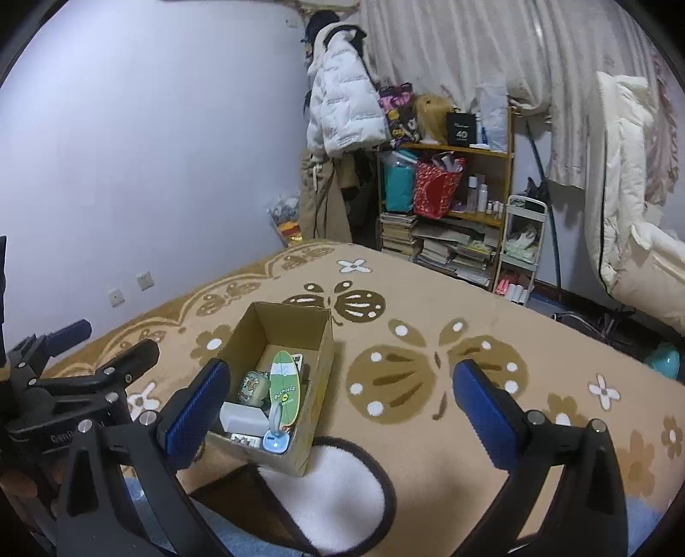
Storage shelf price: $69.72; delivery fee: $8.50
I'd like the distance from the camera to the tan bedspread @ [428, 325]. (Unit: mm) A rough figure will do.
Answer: 521 mm.
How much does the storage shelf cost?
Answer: $69.72
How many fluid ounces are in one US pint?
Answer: 16 US fluid ounces
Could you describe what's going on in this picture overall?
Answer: A gripper with dark arms and blue pads is held over a bed with a patterned cover, where an open cardboard box holds a few small items. Behind the bed are a cluttered shelf, a small white rack, grey curtains and some hanging clothes, including a white puffer jacket. A plain pale wall fills the left side.
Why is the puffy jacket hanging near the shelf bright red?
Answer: The puffy jacket is actually white, not red.
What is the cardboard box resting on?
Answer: It rests on a tan bed cover with a butterfly and flower pattern.
